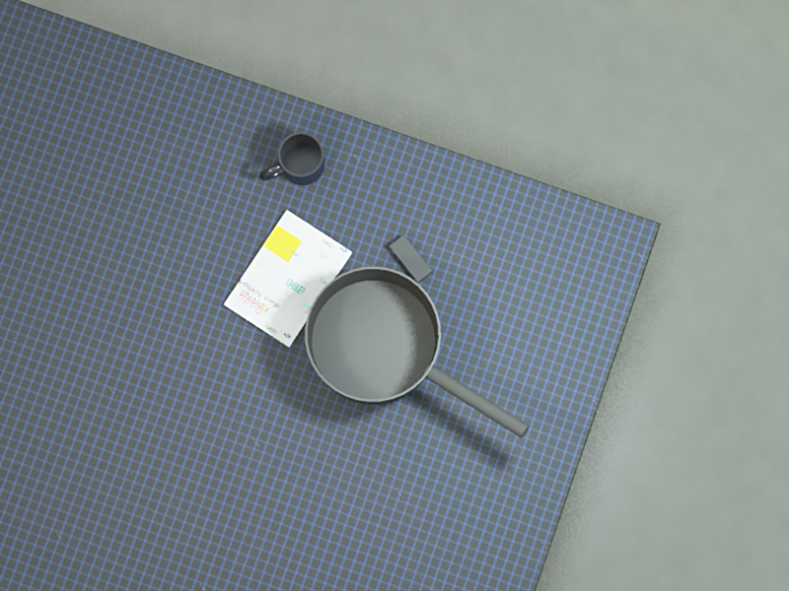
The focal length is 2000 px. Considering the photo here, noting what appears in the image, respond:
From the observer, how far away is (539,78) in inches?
151.61

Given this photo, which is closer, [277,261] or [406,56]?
[277,261]

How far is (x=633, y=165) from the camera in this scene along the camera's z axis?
3.830 meters

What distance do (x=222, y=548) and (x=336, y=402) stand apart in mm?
279

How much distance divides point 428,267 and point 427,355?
134 mm

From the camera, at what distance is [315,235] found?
3.062m

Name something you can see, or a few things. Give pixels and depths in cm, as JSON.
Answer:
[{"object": "pot", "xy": [384, 342], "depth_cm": 304.8}, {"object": "book", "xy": [287, 278], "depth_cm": 305.4}]

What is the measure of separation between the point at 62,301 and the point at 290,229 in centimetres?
36.6

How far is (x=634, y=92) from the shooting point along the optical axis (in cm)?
384.8

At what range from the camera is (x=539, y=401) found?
3042 mm

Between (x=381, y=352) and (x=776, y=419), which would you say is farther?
(x=776, y=419)

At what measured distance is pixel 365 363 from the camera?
9.986ft

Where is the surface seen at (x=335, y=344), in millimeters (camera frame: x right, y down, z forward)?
(-90, 74, 3047)

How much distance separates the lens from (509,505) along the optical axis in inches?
118.98

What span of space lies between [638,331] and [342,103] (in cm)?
71.5

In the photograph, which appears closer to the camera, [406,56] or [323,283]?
[323,283]

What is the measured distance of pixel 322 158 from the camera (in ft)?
9.875

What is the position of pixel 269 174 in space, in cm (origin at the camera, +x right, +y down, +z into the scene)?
(-19.1, -18.5, 305.5)
